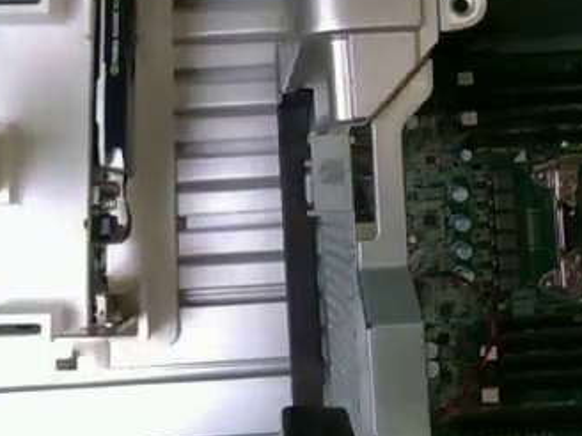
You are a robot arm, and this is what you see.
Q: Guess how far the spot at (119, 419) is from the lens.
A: 37.4 cm
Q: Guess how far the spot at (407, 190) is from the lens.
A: 36.7 cm
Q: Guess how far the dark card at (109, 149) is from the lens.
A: 29.3 cm
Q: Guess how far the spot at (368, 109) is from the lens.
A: 21.6 cm
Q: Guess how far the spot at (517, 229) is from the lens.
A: 37.0 cm
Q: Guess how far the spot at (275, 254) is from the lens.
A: 37.8 cm
